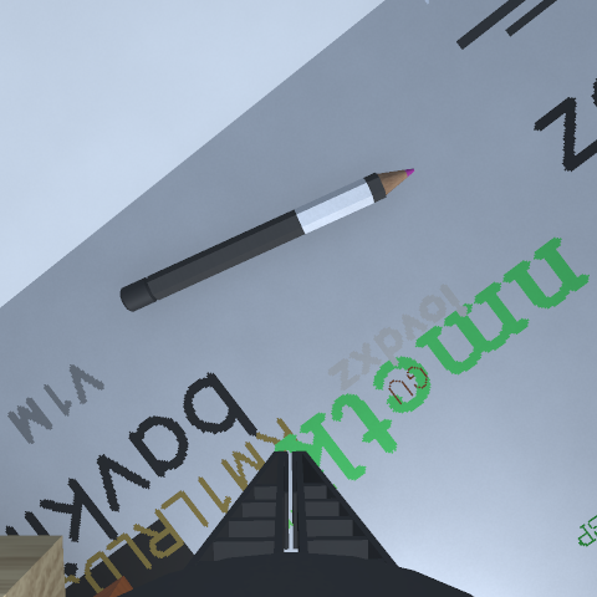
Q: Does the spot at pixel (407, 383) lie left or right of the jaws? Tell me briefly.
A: Confirmed: right.
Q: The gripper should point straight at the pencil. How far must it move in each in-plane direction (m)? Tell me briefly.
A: Just 0.009 m left and 0.060 m up.
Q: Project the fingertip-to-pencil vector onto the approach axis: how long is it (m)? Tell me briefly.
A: 0.053 m ahead.
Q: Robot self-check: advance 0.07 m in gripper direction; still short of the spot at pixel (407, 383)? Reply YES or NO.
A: NO
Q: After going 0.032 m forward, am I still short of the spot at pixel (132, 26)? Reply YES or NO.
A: YES
